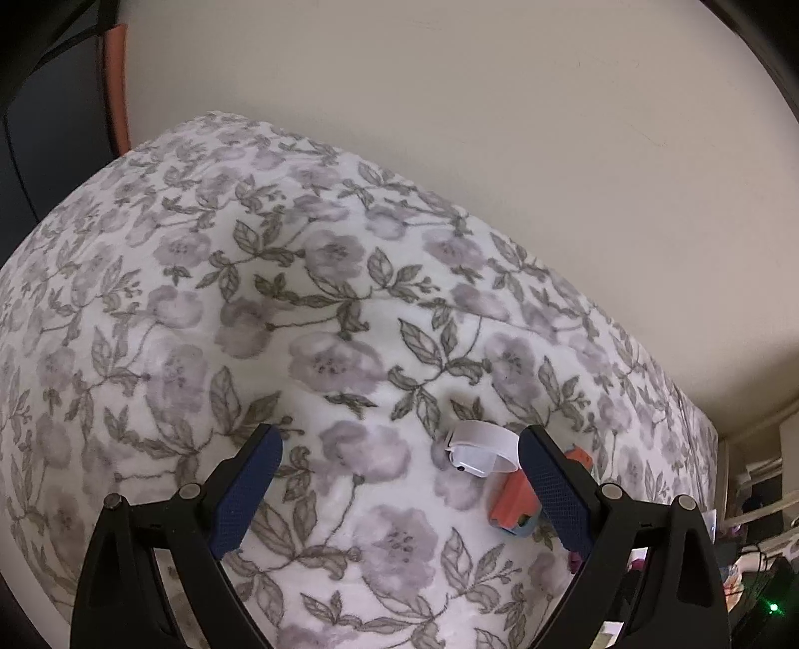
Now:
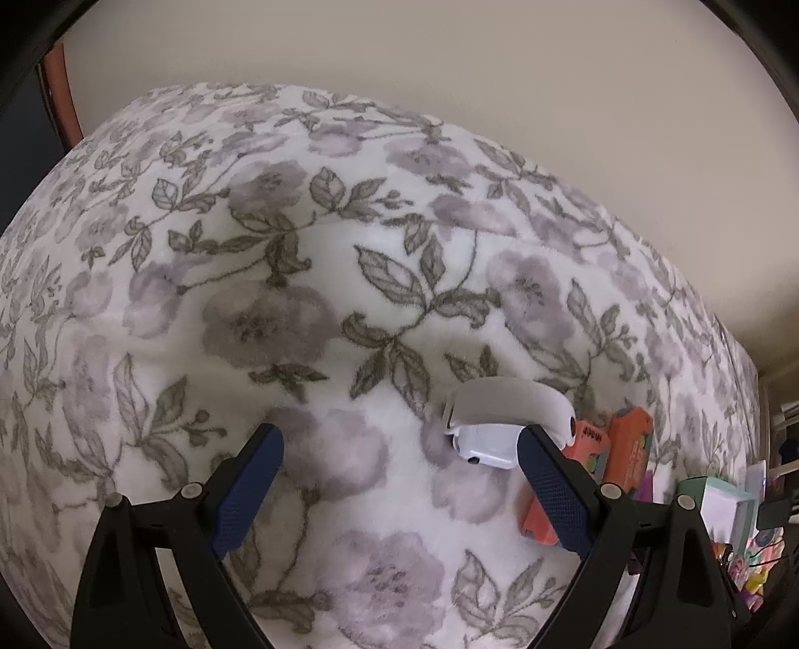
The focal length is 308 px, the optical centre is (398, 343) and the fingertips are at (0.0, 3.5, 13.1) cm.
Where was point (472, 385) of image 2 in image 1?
[465, 422]
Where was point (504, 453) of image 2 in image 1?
[481, 466]
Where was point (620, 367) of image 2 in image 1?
[572, 421]
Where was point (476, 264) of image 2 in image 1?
[477, 341]
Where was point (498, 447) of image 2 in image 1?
[477, 462]
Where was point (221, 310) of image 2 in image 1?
[303, 349]
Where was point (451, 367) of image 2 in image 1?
[454, 409]
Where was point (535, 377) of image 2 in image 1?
[507, 421]
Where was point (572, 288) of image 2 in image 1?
[544, 362]
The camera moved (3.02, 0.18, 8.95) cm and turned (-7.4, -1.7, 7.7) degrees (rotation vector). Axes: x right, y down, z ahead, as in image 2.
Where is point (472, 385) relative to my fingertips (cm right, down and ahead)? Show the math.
Same point in image 1: (465, 422)
Lens distortion: too large to triangulate
Depth by eye: about 13.0 cm
Right of the camera = (x - centre x) * depth / focal length = (472 - 398) * 13.0 / 308 = 3.1 cm
Down from the camera = (y - centre y) * depth / focal length = (385 - 343) * 13.0 / 308 = 1.8 cm
Offset = (right, down, depth) - fingertips = (3.1, 1.8, 13.0) - (0.0, 3.5, 13.1) = (3.1, -1.7, -0.1) cm
If I closed now, would that point be between the fingertips? maybe
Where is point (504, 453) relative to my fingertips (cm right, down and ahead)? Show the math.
Same point in image 1: (481, 466)
Lens distortion: too large to triangulate
Depth by eye: about 14.0 cm
Right of the camera: about 5.3 cm
Down from the camera: about 5.5 cm
Offset = (right, down, depth) - fingertips = (5.3, 5.5, 14.0) - (0.0, 3.5, 13.1) = (5.3, 2.0, 0.9) cm
If I closed now, would that point be between the fingertips? no
